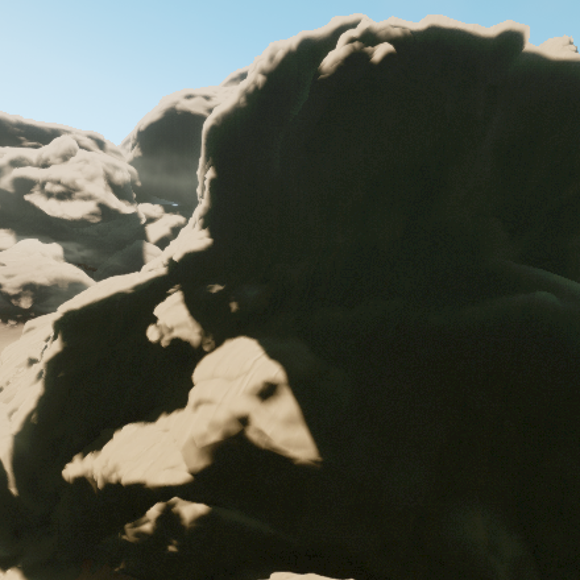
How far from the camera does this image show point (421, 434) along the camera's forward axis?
1095 inches

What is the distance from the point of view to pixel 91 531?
2823cm

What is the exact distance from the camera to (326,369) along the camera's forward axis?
28893 millimetres

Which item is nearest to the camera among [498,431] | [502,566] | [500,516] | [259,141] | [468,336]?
[502,566]

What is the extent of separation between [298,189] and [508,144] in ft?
55.2

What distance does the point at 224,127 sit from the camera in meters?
33.2

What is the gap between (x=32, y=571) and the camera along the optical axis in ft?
93.8

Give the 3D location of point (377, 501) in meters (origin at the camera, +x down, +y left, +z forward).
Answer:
(11.91, -4.81, 25.39)

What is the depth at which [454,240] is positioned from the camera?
107ft

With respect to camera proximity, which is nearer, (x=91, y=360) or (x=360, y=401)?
(x=360, y=401)

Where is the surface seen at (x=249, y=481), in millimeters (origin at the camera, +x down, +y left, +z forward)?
(11281, 2514, 25624)

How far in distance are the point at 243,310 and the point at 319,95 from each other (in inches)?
645

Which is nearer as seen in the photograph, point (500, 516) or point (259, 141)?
point (500, 516)

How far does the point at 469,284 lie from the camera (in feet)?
111

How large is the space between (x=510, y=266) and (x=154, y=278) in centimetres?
2780

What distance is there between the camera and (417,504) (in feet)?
84.8

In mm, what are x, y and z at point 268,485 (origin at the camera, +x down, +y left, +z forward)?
(11202, 1389, 25063)

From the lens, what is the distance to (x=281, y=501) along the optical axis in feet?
84.2

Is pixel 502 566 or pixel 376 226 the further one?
pixel 376 226

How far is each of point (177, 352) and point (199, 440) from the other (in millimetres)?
7387

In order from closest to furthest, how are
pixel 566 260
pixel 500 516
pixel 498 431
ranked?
pixel 500 516 < pixel 498 431 < pixel 566 260

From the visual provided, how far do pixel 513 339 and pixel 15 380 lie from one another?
4339cm

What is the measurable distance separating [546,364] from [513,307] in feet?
13.2
